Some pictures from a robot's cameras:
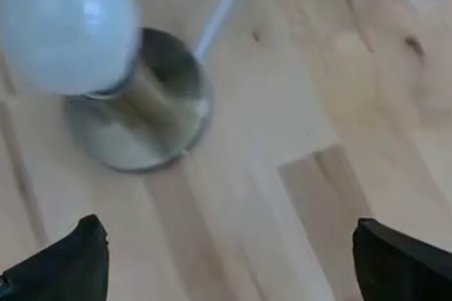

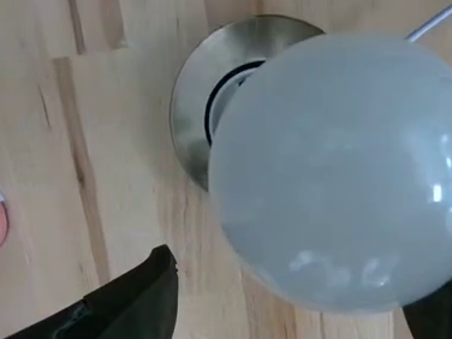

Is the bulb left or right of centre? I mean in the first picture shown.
Left.
